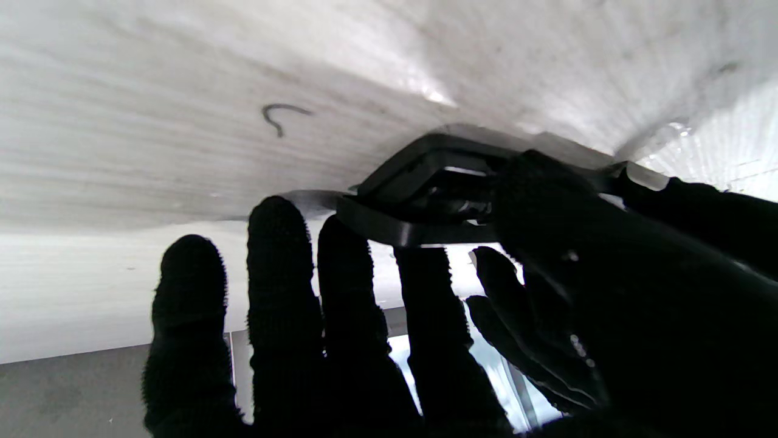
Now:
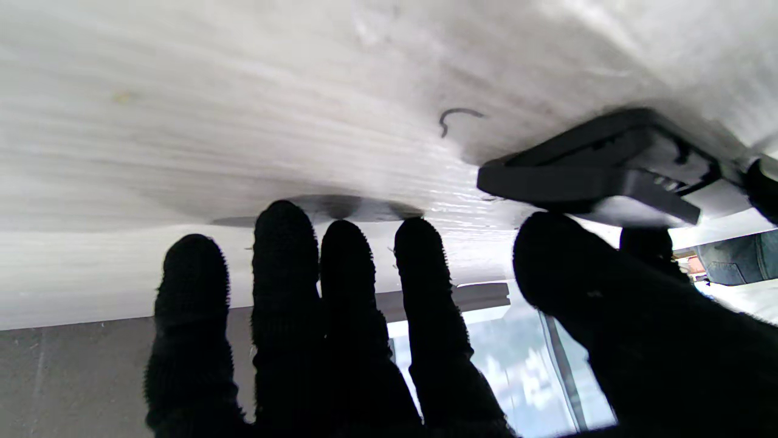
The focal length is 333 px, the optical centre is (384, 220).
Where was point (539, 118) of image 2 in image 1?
[378, 119]
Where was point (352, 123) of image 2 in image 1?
[163, 118]
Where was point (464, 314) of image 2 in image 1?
hidden
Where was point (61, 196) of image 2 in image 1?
out of view
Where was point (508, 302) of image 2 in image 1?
hidden
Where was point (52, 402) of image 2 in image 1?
out of view
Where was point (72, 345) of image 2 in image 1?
out of view
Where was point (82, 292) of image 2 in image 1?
out of view
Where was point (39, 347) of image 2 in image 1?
out of view
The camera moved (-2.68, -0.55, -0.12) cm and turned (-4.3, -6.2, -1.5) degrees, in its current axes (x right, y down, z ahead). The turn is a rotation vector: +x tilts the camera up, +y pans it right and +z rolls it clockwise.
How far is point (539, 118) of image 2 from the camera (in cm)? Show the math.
Same point in image 1: (378, 119)
Lens distortion: small
With the camera's turn undone = (378, 119) rotated by (4.3, 6.2, 1.5) degrees = (418, 91)
Shift in x = 418 − 539 = -121 px
Pixels from centre = 418 − 384 = 34 px
Depth = (focal length × move right − pixels from centre × move ahead) ÷ shift = (333 × (-2.68) − 34 × (-0.12)) ÷ (-121) = (-892.44 − (-4.08)) ÷ (-121) = -888.36 ÷ (-121) = 7.3 cm
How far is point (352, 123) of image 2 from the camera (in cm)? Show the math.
Same point in image 1: (163, 118)
Lens distortion: small
With the camera's turn undone = (163, 118) rotated by (4.3, 6.2, 1.5) degrees = (210, 92)
Shift in x = 210 − 352 = -142 px
Pixels from centre = 210 − 384 = -174 px
Depth = (focal length × move right − pixels from centre × move ahead) ÷ shift = (333 × (-2.68) − (-174) × (-0.12)) ÷ (-142) = (-892.44 − 20.88) ÷ (-142) = -913.32 ÷ (-142) = 6.4 cm
